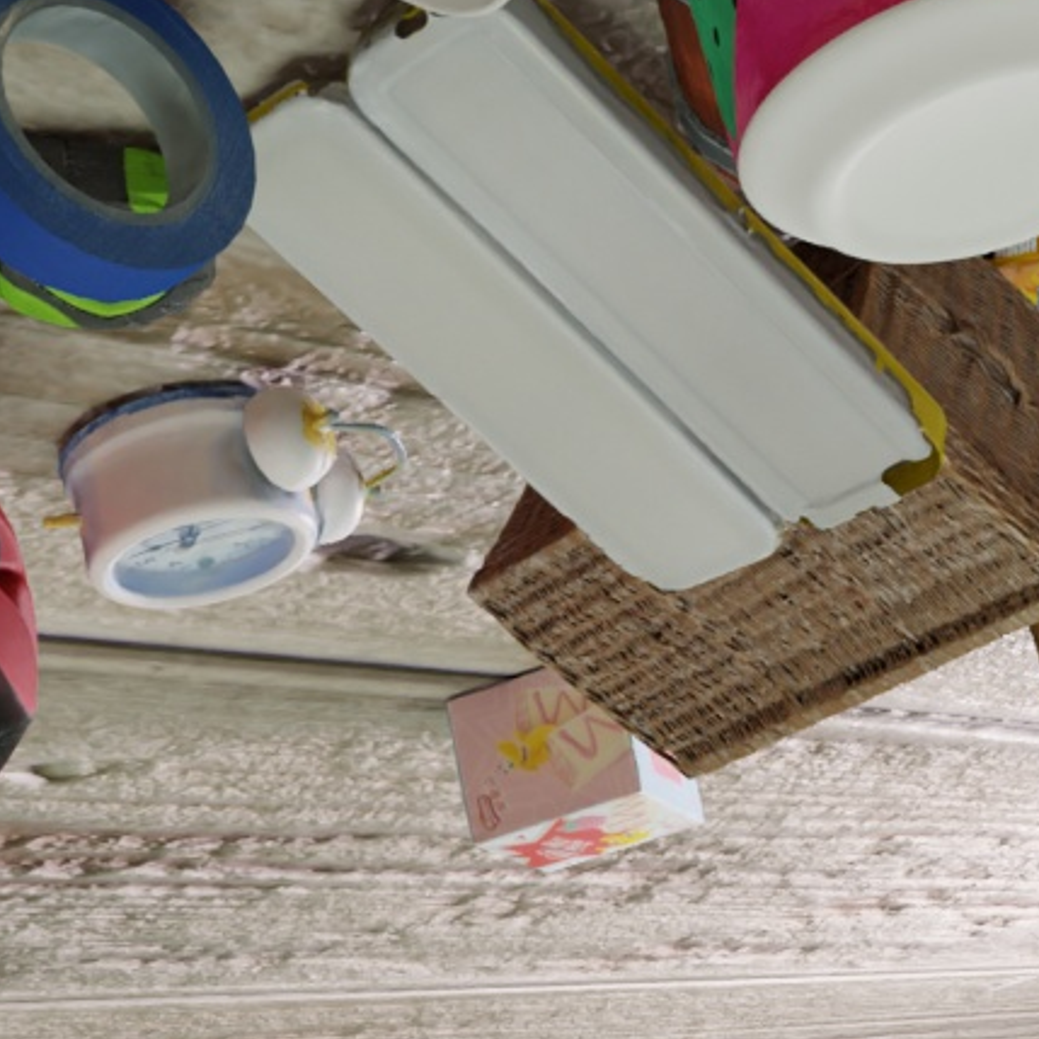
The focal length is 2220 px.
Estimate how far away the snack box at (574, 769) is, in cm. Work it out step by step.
Opposite edges: (475, 843), (695, 783)
Real size ≈ 11.6 cm
Apparent size = √((695 − 475)² + (843 − 783)²) = 228 px
Depth = focal length × real size / apparent size = 2220 × 11.6 / 228 = 112.9 cm
